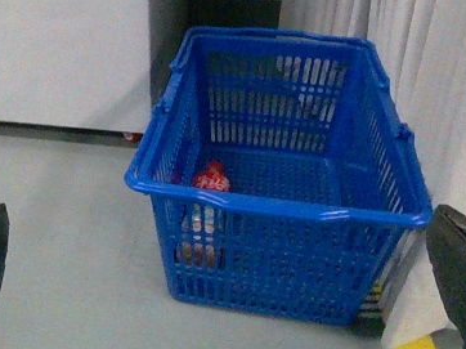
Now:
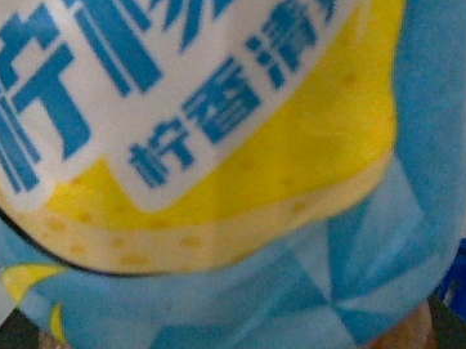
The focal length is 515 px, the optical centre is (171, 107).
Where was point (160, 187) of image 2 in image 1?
out of view
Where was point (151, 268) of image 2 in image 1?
out of view
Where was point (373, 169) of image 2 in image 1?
out of view
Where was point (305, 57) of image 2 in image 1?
out of view
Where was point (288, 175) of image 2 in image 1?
out of view
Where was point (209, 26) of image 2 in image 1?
out of view
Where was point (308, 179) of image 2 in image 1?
out of view
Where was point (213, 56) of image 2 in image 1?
out of view
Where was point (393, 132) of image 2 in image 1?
out of view
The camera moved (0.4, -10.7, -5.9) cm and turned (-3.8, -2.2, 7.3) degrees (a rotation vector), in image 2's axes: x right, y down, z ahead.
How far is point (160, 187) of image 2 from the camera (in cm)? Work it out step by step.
In image 1: out of view, so can't triangulate
Estimated depth ≈ 6.6 cm
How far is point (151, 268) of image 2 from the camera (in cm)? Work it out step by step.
In image 1: out of view, so can't triangulate
Estimated depth ≈ 6.8 cm
